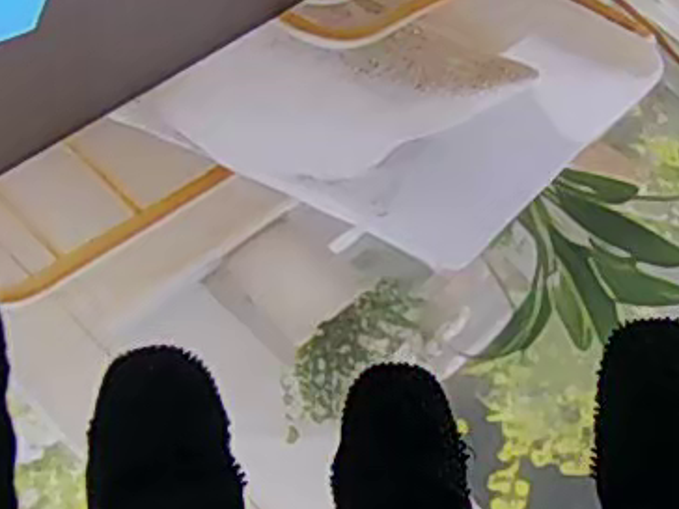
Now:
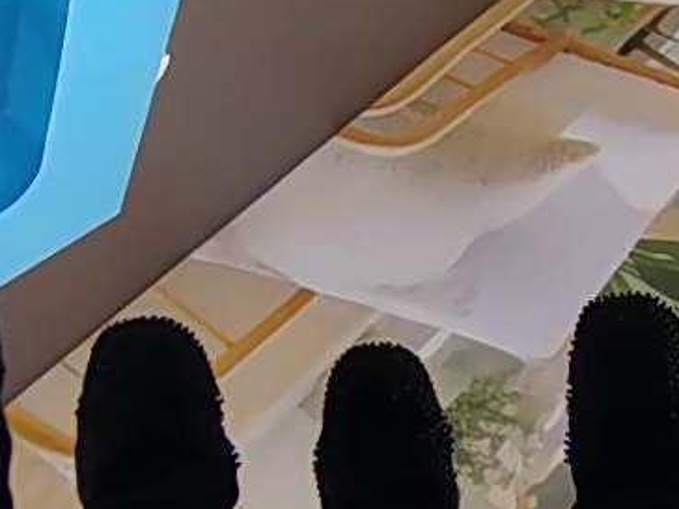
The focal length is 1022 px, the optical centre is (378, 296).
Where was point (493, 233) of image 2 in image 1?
[421, 142]
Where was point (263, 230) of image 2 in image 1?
[188, 101]
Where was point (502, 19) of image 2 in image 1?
out of view
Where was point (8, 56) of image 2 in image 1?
out of view
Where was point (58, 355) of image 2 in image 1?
out of view
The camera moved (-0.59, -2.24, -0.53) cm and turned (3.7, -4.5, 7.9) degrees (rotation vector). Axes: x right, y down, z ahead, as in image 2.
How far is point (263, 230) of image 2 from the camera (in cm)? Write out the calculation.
Same point in image 1: (188, 101)
Lens distortion: small
Without the rotation = (188, 101) rotated by (-3.7, 4.5, -7.9) degrees = (251, 192)
Disparity in y = 192 - 230 = -38 px
Pixels from centre = 192 - 296 = -104 px
Depth = (focal length × move down - pixels from centre × move ahead) / disparity = (1022 × (-2.24) - (-104) × (-0.53)) / (-38) = (-2289.28 - 55.12) / (-38) = -2344.4 / (-38) = 61.7 cm
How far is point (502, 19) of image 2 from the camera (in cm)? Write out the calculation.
Same point in image 1: out of view, so can't triangulate
Depth by eye ≈ 74.8 cm
